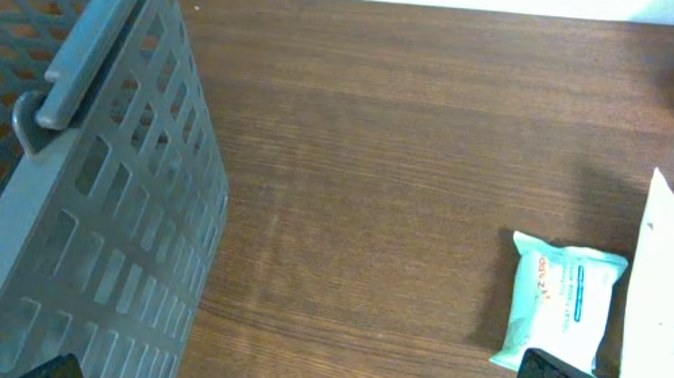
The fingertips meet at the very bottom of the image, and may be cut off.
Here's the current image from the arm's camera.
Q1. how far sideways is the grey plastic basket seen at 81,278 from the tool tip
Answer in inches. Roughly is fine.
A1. 4 in left

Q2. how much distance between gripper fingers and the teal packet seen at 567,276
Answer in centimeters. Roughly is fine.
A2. About 32 cm

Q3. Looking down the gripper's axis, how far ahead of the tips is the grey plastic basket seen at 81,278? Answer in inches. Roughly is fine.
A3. About 3 in

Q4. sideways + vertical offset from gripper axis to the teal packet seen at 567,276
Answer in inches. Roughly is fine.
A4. 8 in right, then 5 in down

